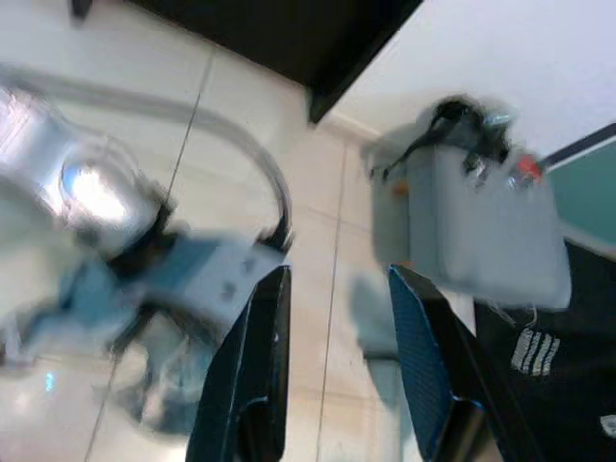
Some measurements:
Looking at this photo, what's the depth of the point at (218, 365)? around 75 millimetres
Is it the point at (45, 128) or the point at (112, 400) that's closer to the camera? the point at (45, 128)
If I'm looking through this camera, how far away is the point at (333, 236)? around 1267 millimetres
Under 600 millimetres from the camera, the point at (174, 163)? no
